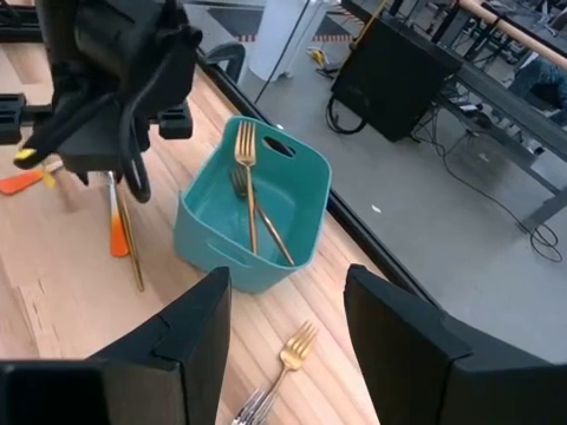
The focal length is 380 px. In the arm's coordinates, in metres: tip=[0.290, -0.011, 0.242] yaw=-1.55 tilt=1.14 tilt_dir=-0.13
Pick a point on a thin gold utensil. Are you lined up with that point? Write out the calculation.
Thin gold utensil: at (297, 348)
Spot straight below the gripper: below the picture
Error right in the picture ≈ 0.116 m
Error up in the picture ≈ 0.107 m
Picture right, in the arm's axes = (cos(yaw), sin(yaw)) = (cos(-1.55), sin(-1.55)) = (0.021, -1.000)
Picture up, in the arm's axes = (-sin(yaw), cos(yaw)) = (1.000, 0.021)
Move = error right × picture right + error up × picture up = 0.116 × (0.021, -1.000) + 0.107 × (1.000, 0.021) = (0.109, -0.114) m
New position = tip + move = (0.290, -0.011) + (0.109, -0.114) = (0.399, -0.125) m
Distance to move = √(0.109² + (-0.114)²) = 0.158 m
Lined up (within 0.02 m)? 0.158 ≥ 0.02, so no
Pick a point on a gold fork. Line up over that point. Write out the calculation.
Gold fork: at (247, 128)
Spot straight below the gripper: below the picture
Error right in the picture ≈ 0.037 m
Error up in the picture ≈ 0.358 m
Picture right, in the arm's axes = (cos(yaw), sin(yaw)) = (cos(-1.55), sin(-1.55)) = (0.021, -1.000)
Picture up, in the arm's axes = (-sin(yaw), cos(yaw)) = (1.000, 0.021)
Move = error right × picture right + error up × picture up = 0.037 × (0.021, -1.000) + 0.358 × (1.000, 0.021) = (0.359, -0.029) m
New position = tip + move = (0.290, -0.011) + (0.359, -0.029) = (0.649, -0.040) m
Distance to move = √(0.359² + (-0.029)²) = 0.360 m
Already lined up (within 0.02 m)? 0.360 ≥ 0.02, so no
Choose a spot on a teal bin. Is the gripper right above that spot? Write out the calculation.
Teal bin: at (291, 172)
Spot straight below the gripper: below the picture
Error right in the picture ≈ 0.109 m
Error up in the picture ≈ 0.334 m
Picture right, in the arm's axes = (cos(yaw), sin(yaw)) = (cos(-1.55), sin(-1.55)) = (0.021, -1.000)
Picture up, in the arm's axes = (-sin(yaw), cos(yaw)) = (1.000, 0.021)
Move = error right × picture right + error up × picture up = 0.109 × (0.021, -1.000) + 0.334 × (1.000, 0.021) = (0.336, -0.102) m
New position = tip + move = (0.290, -0.011) + (0.336, -0.102) = (0.626, -0.113) m
Distance to move = √(0.336² + (-0.102)²) = 0.351 m
Lined up (within 0.02 m)? 0.351 ≥ 0.02, so no
